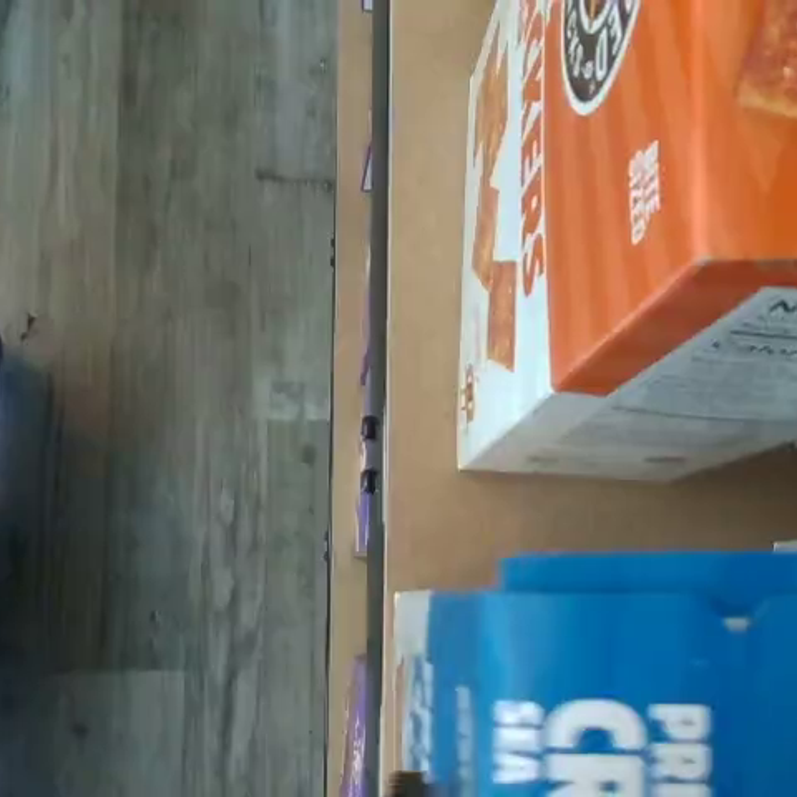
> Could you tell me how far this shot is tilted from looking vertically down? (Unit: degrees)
approx. 12°
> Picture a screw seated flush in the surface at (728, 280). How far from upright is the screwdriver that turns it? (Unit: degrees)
approx. 88°
